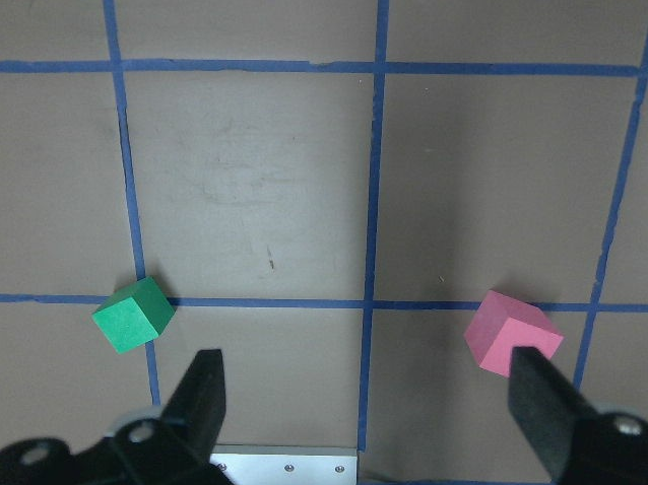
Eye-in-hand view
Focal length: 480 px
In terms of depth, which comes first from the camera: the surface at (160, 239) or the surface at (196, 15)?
the surface at (196, 15)

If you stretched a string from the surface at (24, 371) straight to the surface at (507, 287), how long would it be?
21.3 inches

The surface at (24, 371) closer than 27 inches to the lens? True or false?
true

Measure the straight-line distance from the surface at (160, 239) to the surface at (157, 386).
7.0 inches

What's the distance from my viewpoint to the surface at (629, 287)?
19.3 inches

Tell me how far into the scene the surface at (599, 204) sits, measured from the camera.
18.2 inches

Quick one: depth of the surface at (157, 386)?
21.4 inches

